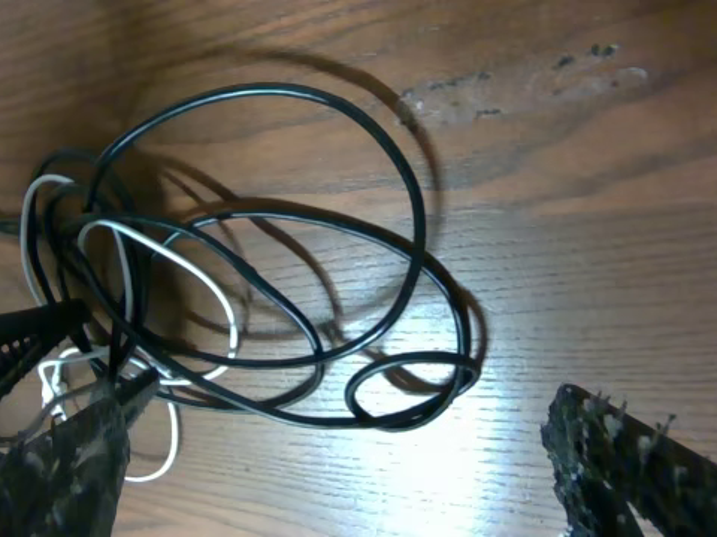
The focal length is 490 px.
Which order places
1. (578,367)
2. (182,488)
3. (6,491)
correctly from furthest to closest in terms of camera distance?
(182,488) > (578,367) > (6,491)

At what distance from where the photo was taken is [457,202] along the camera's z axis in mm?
188

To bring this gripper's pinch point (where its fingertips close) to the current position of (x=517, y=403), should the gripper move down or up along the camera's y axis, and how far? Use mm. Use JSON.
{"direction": "down", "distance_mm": 21}

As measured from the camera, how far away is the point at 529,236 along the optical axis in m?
0.184

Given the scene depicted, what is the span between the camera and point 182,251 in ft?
0.771

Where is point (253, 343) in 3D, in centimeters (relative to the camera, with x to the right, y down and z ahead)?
(-5.3, 3.8, 23.8)

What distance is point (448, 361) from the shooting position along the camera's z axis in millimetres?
206

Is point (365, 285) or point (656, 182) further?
point (365, 285)

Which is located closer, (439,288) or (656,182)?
(656,182)

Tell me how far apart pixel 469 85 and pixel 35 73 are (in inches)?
8.37

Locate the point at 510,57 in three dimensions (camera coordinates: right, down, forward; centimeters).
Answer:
(5.2, -7.2, 16.9)

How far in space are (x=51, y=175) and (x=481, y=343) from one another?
22.6 centimetres

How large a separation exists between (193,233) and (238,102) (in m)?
0.062

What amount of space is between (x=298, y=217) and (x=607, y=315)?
0.414ft

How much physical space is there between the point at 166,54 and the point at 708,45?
19.9 cm

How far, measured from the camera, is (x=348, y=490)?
24.7 cm

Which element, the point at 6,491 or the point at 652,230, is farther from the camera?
the point at 652,230

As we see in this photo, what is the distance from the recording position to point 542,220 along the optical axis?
0.594ft

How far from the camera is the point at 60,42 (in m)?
0.221

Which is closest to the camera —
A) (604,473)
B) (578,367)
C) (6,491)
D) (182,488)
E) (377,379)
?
(6,491)

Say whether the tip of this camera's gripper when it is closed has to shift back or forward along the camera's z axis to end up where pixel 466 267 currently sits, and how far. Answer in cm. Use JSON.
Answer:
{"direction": "forward", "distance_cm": 10.0}

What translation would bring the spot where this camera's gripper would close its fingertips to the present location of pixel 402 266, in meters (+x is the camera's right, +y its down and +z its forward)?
(0.025, -0.035, 0.108)

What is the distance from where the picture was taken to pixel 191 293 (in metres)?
0.241

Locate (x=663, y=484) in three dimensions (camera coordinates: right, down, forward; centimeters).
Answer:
(4.0, 2.9, 6.7)

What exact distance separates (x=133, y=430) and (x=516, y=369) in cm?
22.6

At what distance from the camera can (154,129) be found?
0.219 m

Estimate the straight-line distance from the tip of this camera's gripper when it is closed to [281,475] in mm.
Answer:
185
